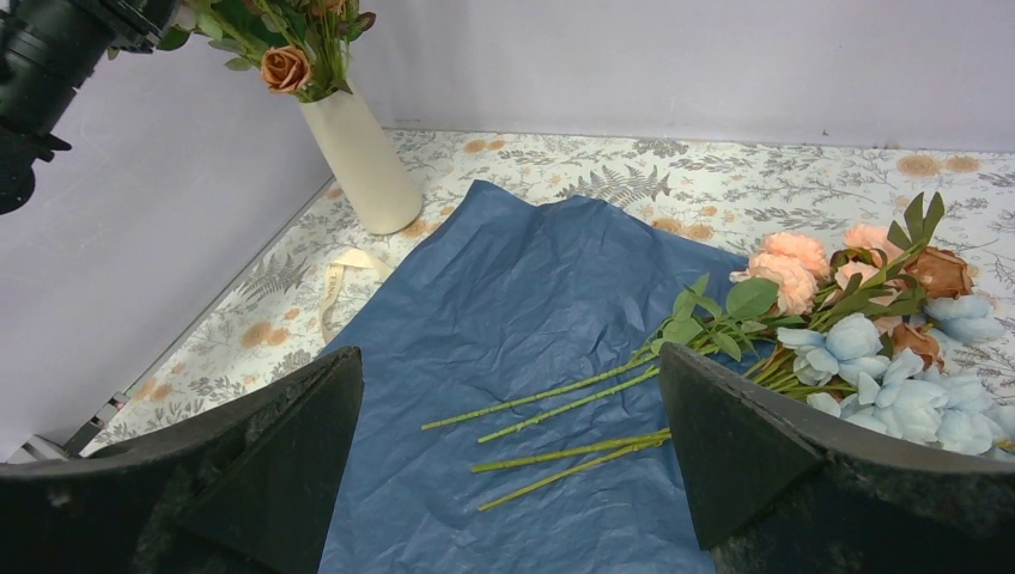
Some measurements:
1. Which image half, right or left, should the arm drop a lid in so it is on the other side from the blue bloom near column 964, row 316?
left
2. If the camera faces along -z, as in OpenGL, which would have the smaller z coordinate, the blue bloom or the off-white vase?
the off-white vase
3. Scanning the image like a line of Arabic text, which would you come to first, the blue bloom or the off-white vase?
the blue bloom
4. If you crop this photo from the top edge downward, is the off-white vase the last of the two to be cut away, compared with the blue bloom?
no
